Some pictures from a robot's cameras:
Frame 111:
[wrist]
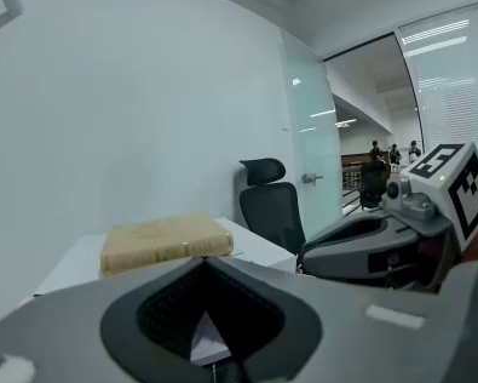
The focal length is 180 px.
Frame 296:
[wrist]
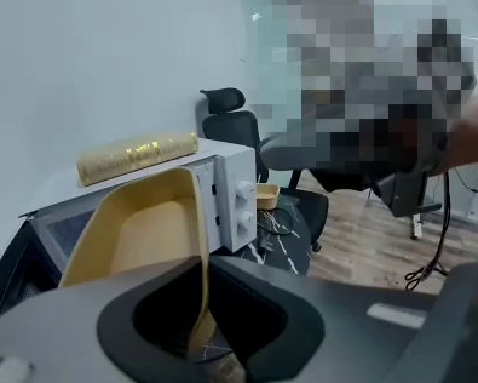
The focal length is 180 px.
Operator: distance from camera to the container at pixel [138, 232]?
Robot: Roughly 6.9 in.
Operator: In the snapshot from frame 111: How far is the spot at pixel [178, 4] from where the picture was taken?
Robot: Around 30.9 in.
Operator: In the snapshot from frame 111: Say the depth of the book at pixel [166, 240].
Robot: Approximately 11.7 in.
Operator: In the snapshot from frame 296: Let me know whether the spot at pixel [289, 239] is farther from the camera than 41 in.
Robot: No
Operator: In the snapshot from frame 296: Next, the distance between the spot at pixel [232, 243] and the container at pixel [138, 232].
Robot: Best guess: 10.9 in.
